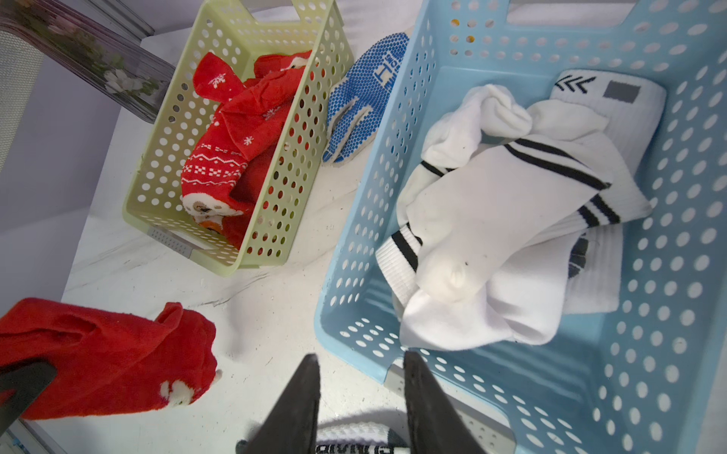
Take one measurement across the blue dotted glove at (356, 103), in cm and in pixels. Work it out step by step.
Real span ≈ 15.1 cm
Edge pixels: (335, 163), (379, 40)
Span in the image = sqrt((379 - 335)^2 + (163 - 40)^2) = 131 px
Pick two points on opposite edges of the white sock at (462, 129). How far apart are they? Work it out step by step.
Real span ≈ 9.0 cm
Edge pixels: (422, 149), (516, 103)
Span in the image = sqrt((516 - 422)^2 + (149 - 103)^2) = 105 px
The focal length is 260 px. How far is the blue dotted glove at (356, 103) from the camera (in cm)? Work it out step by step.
Distance from the camera = focal length * real span / span in the image = 260 * 15.1 / 131 = 30.0 cm
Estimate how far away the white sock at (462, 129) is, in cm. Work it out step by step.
Distance from the camera = focal length * real span / span in the image = 260 * 9.0 / 105 = 22.3 cm
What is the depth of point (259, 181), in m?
0.294
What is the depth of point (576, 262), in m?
0.187
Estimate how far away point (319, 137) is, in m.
0.304
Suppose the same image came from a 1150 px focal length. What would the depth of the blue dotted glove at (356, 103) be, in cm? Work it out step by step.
Distance from the camera = focal length * real span / span in the image = 1150 * 15.1 / 131 = 132.6 cm
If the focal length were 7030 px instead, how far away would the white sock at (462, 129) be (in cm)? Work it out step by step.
Distance from the camera = focal length * real span / span in the image = 7030 * 9.0 / 105 = 602.6 cm
